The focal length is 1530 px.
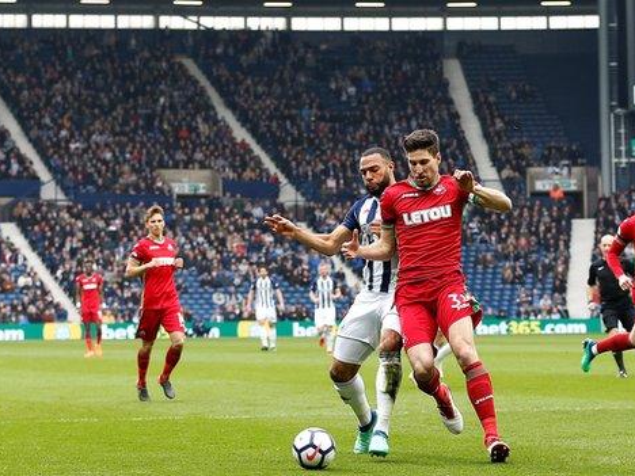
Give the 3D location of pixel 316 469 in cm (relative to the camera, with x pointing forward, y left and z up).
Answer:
(1131, 0, -171)

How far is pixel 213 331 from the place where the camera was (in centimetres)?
5544

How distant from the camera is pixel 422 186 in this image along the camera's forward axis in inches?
463

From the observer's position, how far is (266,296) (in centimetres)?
4042

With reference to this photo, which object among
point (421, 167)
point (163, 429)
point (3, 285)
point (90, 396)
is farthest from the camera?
point (3, 285)

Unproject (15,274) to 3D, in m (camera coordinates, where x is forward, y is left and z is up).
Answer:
(56.98, 11.21, -1.36)

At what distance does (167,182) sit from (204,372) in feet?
125

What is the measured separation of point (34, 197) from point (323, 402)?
4514 cm

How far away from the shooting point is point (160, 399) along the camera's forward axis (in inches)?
788

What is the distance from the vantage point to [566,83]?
73.5m

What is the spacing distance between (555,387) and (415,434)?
26.3 ft

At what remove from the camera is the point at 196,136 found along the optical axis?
67.9 metres

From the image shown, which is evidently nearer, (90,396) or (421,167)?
(421,167)

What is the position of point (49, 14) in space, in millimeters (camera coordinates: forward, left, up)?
(73617, 12860, 10744)

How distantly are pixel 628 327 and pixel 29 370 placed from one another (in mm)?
11260

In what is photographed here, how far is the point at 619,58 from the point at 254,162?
16637 millimetres

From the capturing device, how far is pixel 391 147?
68786 mm

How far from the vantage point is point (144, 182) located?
64067 mm

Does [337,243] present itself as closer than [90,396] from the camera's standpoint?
Yes

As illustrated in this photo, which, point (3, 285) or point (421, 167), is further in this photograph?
point (3, 285)

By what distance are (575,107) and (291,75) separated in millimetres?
13656

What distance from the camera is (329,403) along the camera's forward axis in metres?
18.8

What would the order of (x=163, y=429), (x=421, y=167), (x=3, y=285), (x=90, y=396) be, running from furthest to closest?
1. (x=3, y=285)
2. (x=90, y=396)
3. (x=163, y=429)
4. (x=421, y=167)
